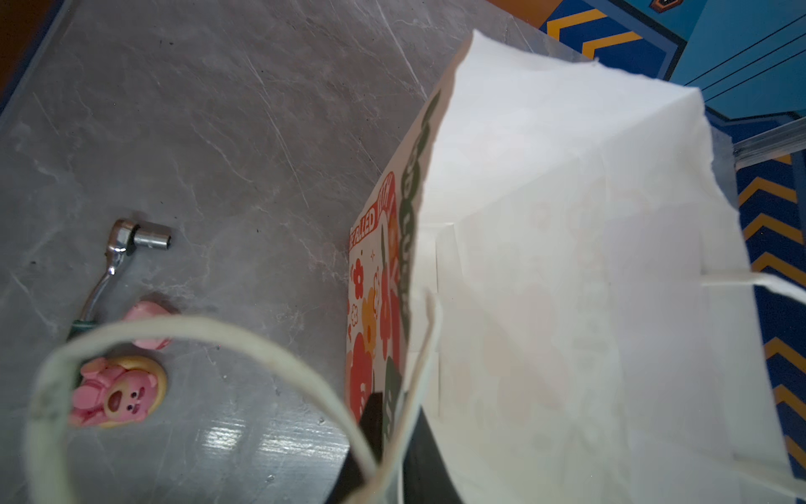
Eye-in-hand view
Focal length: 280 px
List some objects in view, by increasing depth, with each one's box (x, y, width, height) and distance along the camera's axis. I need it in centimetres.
- pink plastic object: [70, 357, 88, 70], 22.7 cm
- pink plastic object: [123, 301, 48, 49], 25.0 cm

